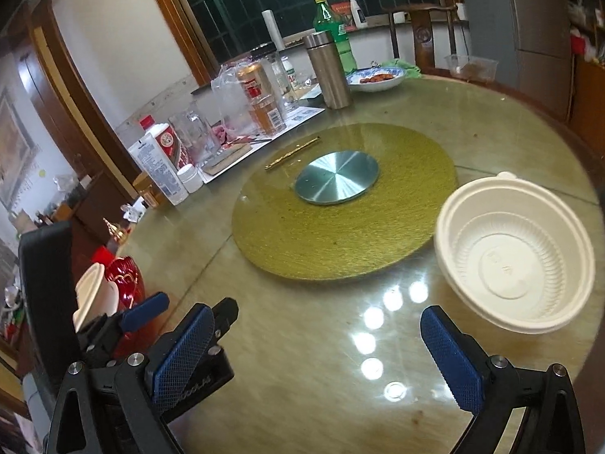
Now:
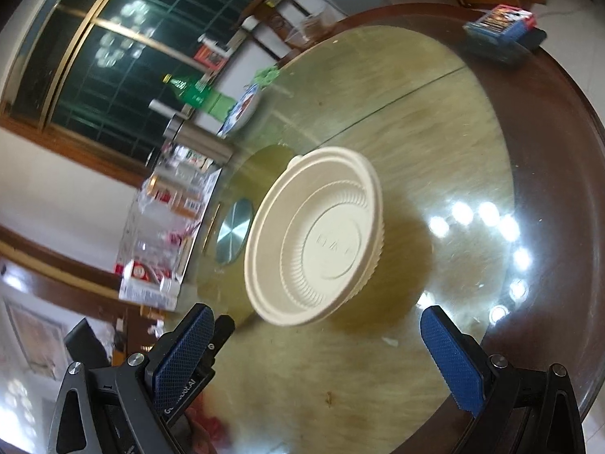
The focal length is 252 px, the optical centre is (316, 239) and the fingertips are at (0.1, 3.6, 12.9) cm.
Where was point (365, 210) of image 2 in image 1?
[542, 264]
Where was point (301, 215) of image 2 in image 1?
[484, 220]
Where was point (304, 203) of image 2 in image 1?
[493, 213]
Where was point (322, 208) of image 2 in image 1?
[503, 229]
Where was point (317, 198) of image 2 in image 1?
[504, 218]
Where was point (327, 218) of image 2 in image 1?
[506, 242]
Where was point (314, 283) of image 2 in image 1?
[474, 284]
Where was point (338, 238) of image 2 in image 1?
[513, 266]
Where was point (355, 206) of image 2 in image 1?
[534, 253]
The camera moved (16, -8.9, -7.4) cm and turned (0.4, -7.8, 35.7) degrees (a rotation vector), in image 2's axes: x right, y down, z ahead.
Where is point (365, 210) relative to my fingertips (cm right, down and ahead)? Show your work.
Same point in image 1: (542, 264)
Lens distortion: too large to triangulate
Depth by eye ~ 21.4 cm
Right of the camera = (x - centre x) * depth / focal length = (365 - 316) * 21.4 / 252 = 4.2 cm
Down from the camera = (y - centre y) * depth / focal length = (210 - 239) * 21.4 / 252 = -2.5 cm
Offset = (right, down, depth) - fingertips = (4.2, -2.5, 21.4) - (0.1, 3.6, 12.9) = (4.1, -6.1, 8.5) cm
If I closed now, would that point be between the fingertips? no
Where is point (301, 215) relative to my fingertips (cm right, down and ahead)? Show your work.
Same point in image 1: (484, 220)
Lens distortion: too large to triangulate
Depth by eye ~ 25.9 cm
Right of the camera = (x - centre x) * depth / focal length = (301 - 316) * 25.9 / 252 = -1.5 cm
Down from the camera = (y - centre y) * depth / focal length = (215 - 239) * 25.9 / 252 = -2.5 cm
Offset = (right, down, depth) - fingertips = (-1.5, -2.5, 25.9) - (0.1, 3.6, 12.9) = (-1.6, -6.1, 13.0) cm
If I closed now, would that point be between the fingertips? no
